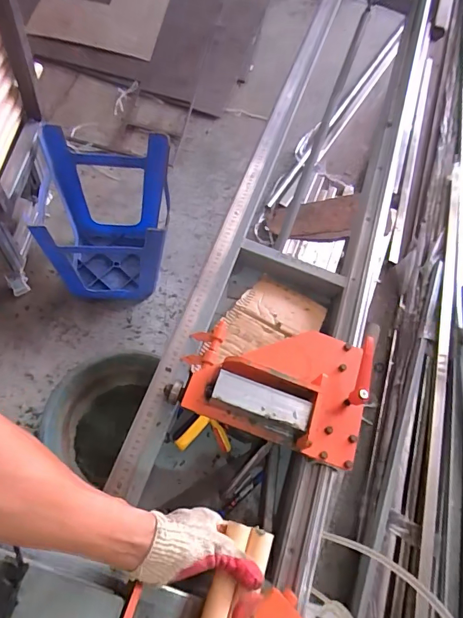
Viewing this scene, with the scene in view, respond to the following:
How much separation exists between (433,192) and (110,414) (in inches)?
59.49

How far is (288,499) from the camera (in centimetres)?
60.2

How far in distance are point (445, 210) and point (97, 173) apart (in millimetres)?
1363

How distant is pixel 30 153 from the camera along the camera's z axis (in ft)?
3.677

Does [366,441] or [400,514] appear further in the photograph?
[366,441]

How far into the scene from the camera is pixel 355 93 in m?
2.069

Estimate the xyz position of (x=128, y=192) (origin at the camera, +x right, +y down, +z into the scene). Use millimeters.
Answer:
(-368, -415, 1502)

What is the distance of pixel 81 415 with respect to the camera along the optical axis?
3.725 feet

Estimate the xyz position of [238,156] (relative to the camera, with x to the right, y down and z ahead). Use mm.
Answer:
(27, -632, 1735)

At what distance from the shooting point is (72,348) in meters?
1.264

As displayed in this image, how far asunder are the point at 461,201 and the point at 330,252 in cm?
56.9

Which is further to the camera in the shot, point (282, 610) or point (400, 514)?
point (400, 514)

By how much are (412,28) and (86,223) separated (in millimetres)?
1147

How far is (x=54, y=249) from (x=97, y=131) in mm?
766

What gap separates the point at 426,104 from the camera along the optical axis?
6.778 ft

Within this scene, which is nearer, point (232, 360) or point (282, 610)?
point (282, 610)

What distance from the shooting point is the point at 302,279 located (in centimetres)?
78.2

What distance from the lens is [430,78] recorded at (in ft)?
6.833

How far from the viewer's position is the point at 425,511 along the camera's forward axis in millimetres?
1131

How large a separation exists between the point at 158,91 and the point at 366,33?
110.0 cm

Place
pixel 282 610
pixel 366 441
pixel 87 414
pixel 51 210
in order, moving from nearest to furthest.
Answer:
pixel 282 610
pixel 87 414
pixel 366 441
pixel 51 210

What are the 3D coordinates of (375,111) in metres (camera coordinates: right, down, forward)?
(0.673, -0.918, 1.956)

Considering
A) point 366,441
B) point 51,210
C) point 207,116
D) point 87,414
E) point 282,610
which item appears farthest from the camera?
point 207,116
